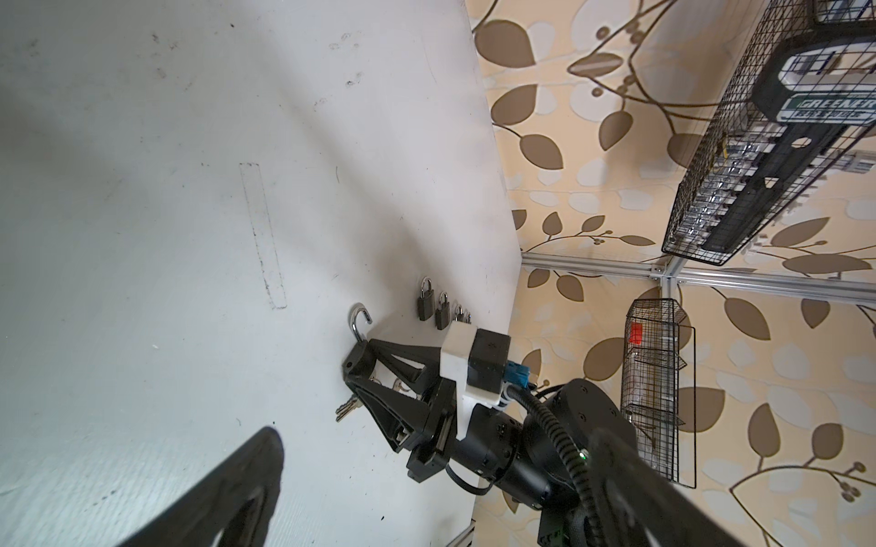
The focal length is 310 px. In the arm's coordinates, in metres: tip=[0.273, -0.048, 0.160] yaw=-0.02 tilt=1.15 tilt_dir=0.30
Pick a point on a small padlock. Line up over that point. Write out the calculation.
Small padlock: at (427, 295)
Going straight down, the gripper lands at: (166, 357)
Gap right in the image: about 0.272 m
Gap up in the image: about -0.029 m (measured parallel to the ground, though from here the point appears above the landing spot)
Image right, in the arm's axes = (cos(yaw), sin(yaw)) = (cos(-0.02), sin(-0.02)) = (1.000, -0.020)
Image up, in the arm's axes = (-sin(yaw), cos(yaw)) = (0.020, 1.000)
Move = gap right * image right + gap up * image up = 0.272 * (1.000, -0.020) + (-0.029) * (0.020, 1.000) = (0.271, -0.034) m
Goal = tip + move = (0.273, -0.048) + (0.271, -0.034) = (0.544, -0.082) m
Distance to move = sqrt(0.271^2 + (-0.034)^2) = 0.273 m
Lined up already (within 0.02 m)? 0.273 >= 0.02, so no
